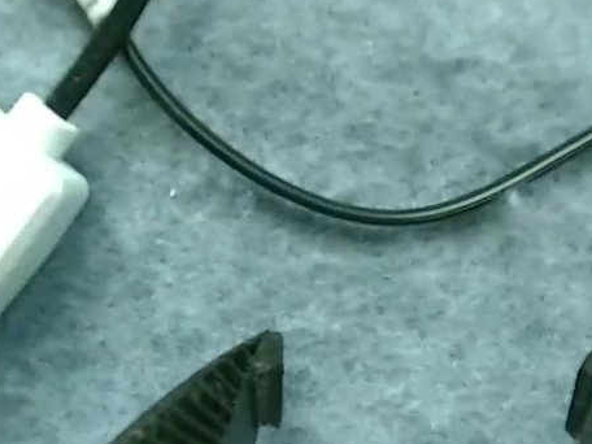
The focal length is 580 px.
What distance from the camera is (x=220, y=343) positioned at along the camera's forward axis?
0.407ft

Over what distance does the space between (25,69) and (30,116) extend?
2.1cm

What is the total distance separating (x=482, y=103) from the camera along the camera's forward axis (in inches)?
4.82

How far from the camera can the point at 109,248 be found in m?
0.125

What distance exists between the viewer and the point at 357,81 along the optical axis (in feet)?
0.404

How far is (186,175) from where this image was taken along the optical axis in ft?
0.409

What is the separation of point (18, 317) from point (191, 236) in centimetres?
4.0

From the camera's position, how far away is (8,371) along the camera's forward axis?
0.126 meters

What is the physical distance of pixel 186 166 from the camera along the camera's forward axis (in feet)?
0.409

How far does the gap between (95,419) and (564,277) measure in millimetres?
103

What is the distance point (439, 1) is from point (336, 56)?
2.5 cm

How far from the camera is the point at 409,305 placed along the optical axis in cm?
12.3

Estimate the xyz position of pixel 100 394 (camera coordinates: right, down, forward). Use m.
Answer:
(-0.041, 0.036, 0.125)

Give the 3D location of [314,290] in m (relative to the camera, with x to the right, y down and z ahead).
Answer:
(0.004, 0.014, 0.124)

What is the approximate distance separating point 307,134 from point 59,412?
0.256ft

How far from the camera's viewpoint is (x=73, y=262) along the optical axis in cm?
12.5

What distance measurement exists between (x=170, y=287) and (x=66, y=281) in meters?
0.022

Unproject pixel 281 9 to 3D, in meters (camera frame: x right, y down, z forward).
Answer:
(-0.003, -0.044, 0.124)
